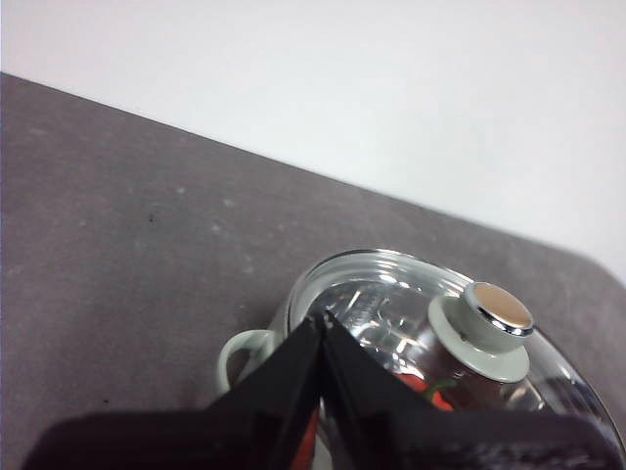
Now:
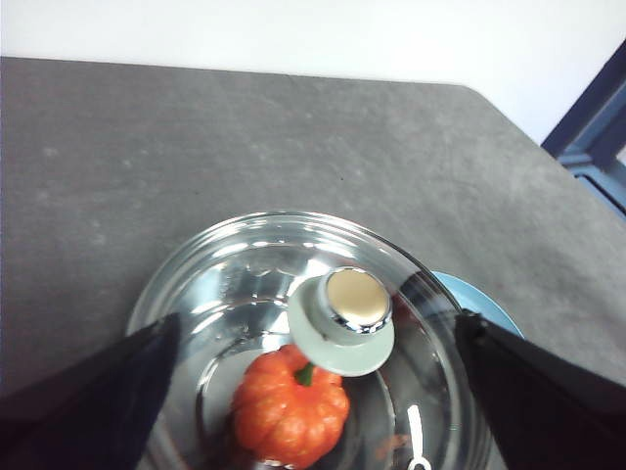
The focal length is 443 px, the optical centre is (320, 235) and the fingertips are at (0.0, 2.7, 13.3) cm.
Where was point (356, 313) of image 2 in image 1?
[501, 316]
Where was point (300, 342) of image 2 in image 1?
[443, 335]
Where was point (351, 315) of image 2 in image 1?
[496, 316]
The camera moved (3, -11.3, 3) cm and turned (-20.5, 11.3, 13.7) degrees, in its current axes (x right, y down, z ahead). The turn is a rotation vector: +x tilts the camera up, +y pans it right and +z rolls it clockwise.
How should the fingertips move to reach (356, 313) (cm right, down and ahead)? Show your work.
Same point in image 1: (501, 316)
Lens distortion: small
Without the rotation = (501, 316) rotated by (20.5, -11.3, -13.7) degrees = (402, 123)
Parallax in y = 123 - 313 = -190 px
Pixels from centre = 123 - 235 = -112 px
Depth = (focal length × move down - pixels from centre × move ahead) / parallax = (443 × (-11.3) - (-112) × 3) / (-190) = (-5005.9 - (-336)) / (-190) = -4669.9 / (-190) = 24.6 cm
Right of the camera = (x - centre x) × depth / focal length = (356 - 320) × 24.6 / 443 = 2.0 cm
Down from the camera = (y - centre y) × depth / focal length = (313 - 235) × 24.6 / 443 = 4.3 cm
From the fingertips = (right, down, depth) - fingertips = (2.0, 4.3, 24.6) - (0.0, 2.7, 13.3) = (2.0, 1.6, 11.3) cm
Between the fingers? no
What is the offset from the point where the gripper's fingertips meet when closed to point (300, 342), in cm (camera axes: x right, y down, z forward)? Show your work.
Same point in image 1: (443, 335)
Lens distortion: small
Without the rotation = (443, 335) rotated by (20.5, -11.3, -13.7) degrees = (353, 154)
Parallax in y = 154 - 342 = -188 px
Pixels from centre = 154 - 235 = -81 px
Depth = (focal length × move down - pixels from centre × move ahead) / parallax = (443 × (-11.3) - (-81) × 3) / (-188) = (-5005.9 - (-243)) / (-188) = -4762.9 / (-188) = 25.3 cm
Right of the camera = (x - centre x) × depth / focal length = (300 - 320) × 25.3 / 443 = -1.1 cm
Down from the camera = (y - centre y) × depth / focal length = (342 - 235) × 25.3 / 443 = 6.1 cm
From the fingertips = (right, down, depth) - fingertips = (-1.1, 6.1, 25.3) - (0.0, 2.7, 13.3) = (-1.1, 3.4, 12.0) cm
Between the fingers? no
